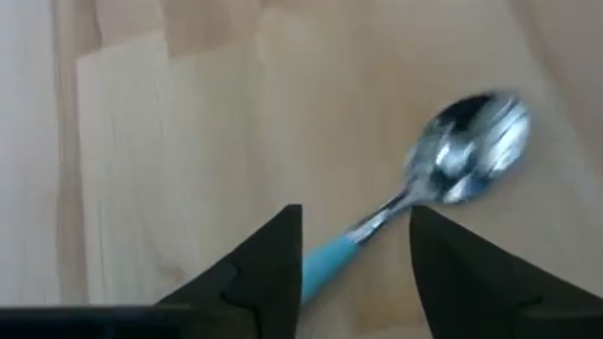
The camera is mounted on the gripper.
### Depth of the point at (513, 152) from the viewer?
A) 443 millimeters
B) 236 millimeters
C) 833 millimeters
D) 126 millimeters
D) 126 millimeters

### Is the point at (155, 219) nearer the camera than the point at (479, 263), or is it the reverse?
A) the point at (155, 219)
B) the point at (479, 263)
B) the point at (479, 263)

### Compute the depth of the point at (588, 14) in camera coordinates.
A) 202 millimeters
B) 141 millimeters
B) 141 millimeters

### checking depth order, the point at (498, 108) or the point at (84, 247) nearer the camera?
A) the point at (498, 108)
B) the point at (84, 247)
A) the point at (498, 108)

